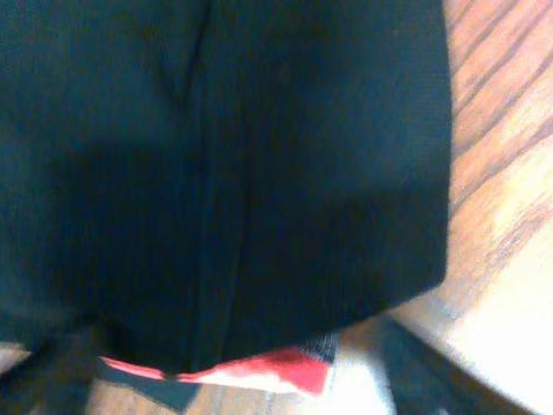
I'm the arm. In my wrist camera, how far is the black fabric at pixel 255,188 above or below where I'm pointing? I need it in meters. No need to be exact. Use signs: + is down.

-0.03

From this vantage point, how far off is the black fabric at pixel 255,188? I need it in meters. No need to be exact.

0.10

